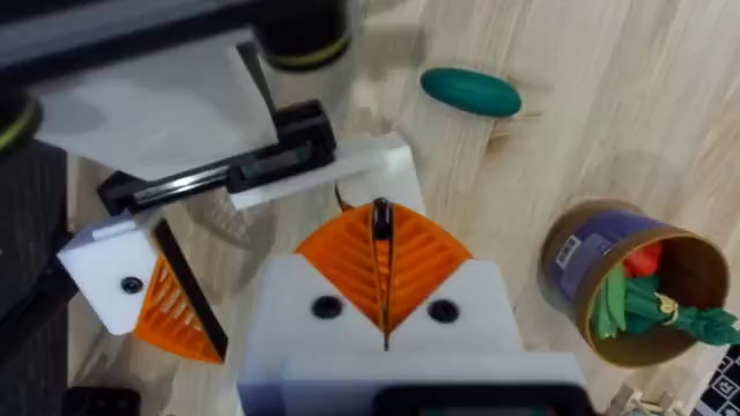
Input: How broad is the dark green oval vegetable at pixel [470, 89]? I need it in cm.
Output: About 3 centimeters
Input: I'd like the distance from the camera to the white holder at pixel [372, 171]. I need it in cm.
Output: About 20 centimeters
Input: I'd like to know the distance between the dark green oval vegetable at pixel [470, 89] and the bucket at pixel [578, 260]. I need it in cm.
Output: About 18 centimeters
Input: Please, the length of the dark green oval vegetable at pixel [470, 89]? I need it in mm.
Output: About 90 millimeters
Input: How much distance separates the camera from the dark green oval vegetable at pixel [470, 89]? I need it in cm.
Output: About 35 centimeters
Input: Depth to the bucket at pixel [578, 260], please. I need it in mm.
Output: About 384 millimeters
